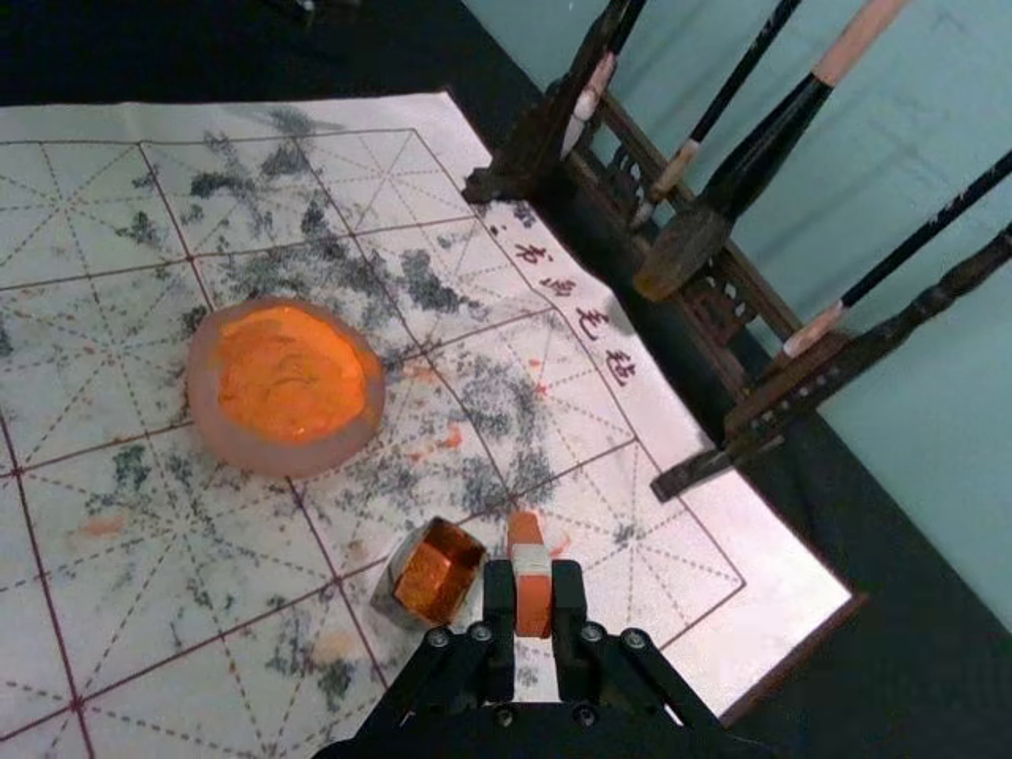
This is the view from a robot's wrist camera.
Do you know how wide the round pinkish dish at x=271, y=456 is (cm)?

Probably around 9.2 cm.

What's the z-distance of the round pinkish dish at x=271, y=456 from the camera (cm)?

It's about 28.4 cm away.

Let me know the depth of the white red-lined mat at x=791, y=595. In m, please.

Roughly 0.344 m.

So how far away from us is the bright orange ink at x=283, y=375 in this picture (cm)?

It's about 30.7 cm away.

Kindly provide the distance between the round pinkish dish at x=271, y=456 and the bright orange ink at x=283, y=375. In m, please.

roughly 0.044 m

